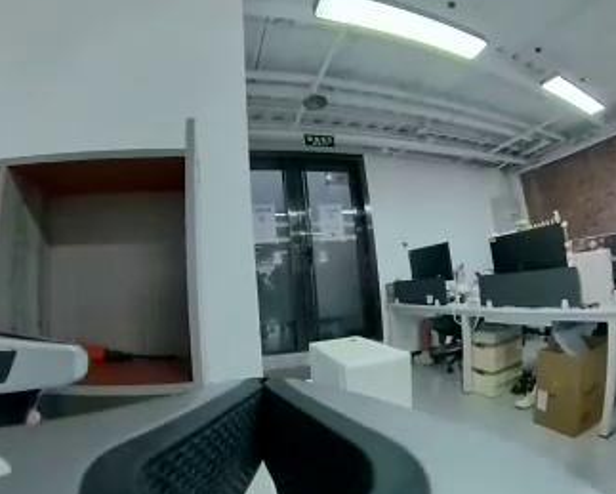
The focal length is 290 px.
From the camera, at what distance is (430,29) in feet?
4.615

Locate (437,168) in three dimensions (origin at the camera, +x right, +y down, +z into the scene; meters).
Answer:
(1.916, -1.127, 4.018)

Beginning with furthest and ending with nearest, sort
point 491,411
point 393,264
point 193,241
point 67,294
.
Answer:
1. point 393,264
2. point 491,411
3. point 67,294
4. point 193,241

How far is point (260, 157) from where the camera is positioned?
339.3 cm

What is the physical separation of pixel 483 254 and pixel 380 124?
8.017ft

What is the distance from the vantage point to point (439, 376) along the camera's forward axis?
2.707m

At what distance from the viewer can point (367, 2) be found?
3.968ft

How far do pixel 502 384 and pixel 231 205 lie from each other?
8.784ft

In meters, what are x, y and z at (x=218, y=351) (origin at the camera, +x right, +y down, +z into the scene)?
(-0.131, 0.159, 0.402)

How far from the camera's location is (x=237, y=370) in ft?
1.332

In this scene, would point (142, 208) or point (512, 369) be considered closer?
point (142, 208)

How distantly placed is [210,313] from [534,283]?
2111 mm

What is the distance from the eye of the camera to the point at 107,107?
40.4 centimetres

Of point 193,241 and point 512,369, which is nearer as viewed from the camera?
point 193,241

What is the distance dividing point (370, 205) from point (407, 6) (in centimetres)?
249.6

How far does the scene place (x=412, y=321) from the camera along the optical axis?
11.377 ft

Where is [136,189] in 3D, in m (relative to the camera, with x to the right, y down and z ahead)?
(-0.266, -0.090, 0.394)

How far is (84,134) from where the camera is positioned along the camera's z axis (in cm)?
38.5

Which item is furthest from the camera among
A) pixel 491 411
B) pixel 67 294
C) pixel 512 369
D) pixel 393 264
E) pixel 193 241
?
pixel 393 264

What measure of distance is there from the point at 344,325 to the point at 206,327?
3.239 metres

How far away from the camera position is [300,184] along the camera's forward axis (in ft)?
11.615

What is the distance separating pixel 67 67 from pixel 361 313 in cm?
356.1
